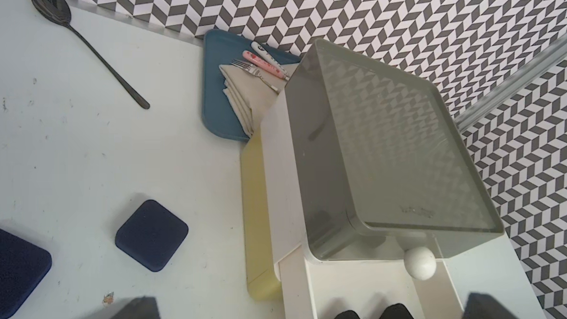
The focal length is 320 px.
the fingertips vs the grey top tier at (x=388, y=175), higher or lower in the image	lower
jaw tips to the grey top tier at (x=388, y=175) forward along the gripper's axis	0.185 metres
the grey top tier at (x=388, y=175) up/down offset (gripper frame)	down: 0.090 metres
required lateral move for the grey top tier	right
